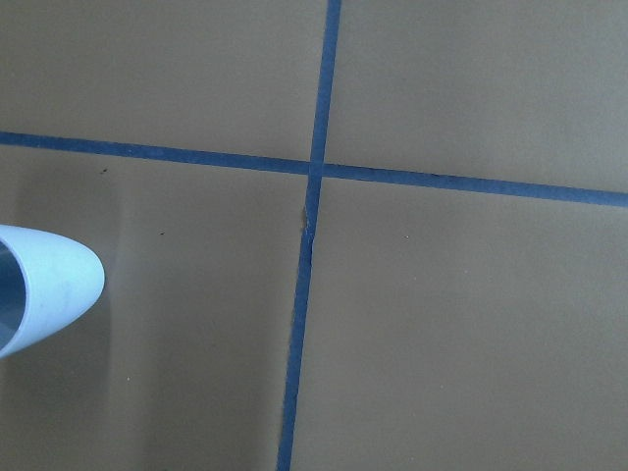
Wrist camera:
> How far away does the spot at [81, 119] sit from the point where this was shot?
34.3 cm, roughly.
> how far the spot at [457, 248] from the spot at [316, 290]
It's about 10.9 cm.
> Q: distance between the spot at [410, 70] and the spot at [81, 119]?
25.0 cm or so.
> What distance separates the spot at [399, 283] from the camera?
The depth is 33.6 cm.
